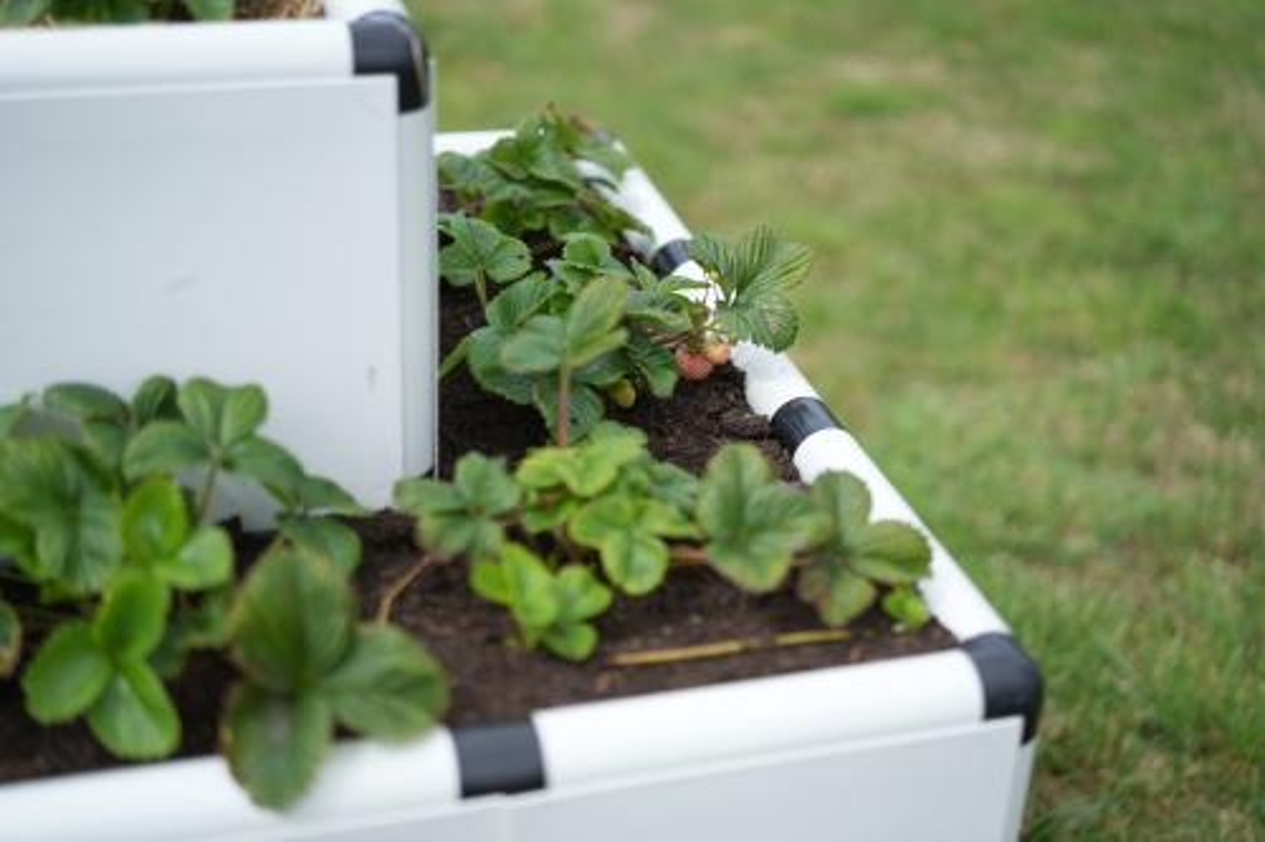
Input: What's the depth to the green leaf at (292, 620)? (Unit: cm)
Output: 115.8 cm.
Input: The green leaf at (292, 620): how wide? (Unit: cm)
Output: About 5.5 cm, judging by the image.
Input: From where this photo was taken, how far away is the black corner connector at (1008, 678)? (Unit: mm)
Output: Close to 1225 mm.
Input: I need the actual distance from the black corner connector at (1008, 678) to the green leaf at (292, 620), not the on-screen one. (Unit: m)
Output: 0.350 m
